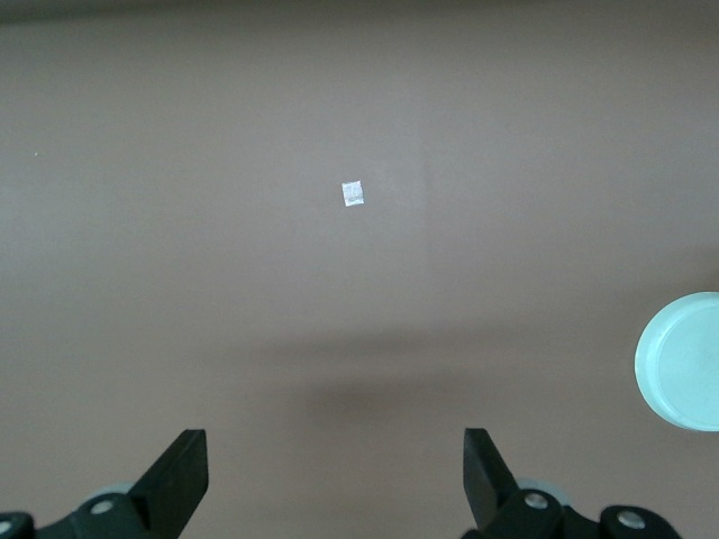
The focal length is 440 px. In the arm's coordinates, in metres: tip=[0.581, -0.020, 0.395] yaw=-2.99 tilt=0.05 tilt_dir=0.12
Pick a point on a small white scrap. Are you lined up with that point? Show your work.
Small white scrap: at (353, 193)
Going straight down, the gripper lands at: (370, 295)
Gap right in the image ≈ -0.020 m
Gap up in the image ≈ 0.130 m
Image right, in the arm's axes = (cos(yaw), sin(yaw)) = (cos(-2.99), sin(-2.99)) = (-0.989, -0.151)
Image up, in the arm's axes = (-sin(yaw), cos(yaw)) = (0.151, -0.989)
Move = gap right × image right + gap up × image up = -0.020 × (-0.989, -0.151) + 0.130 × (0.151, -0.989) = (0.039, -0.126) m
Target = tip + move = (0.581, -0.020) + (0.039, -0.126) = (0.620, -0.146) m
Length of the move = √(0.039² + (-0.126)²) = 0.132 m
Lined up (within 0.02 m)? 0.132 ≥ 0.02, so no
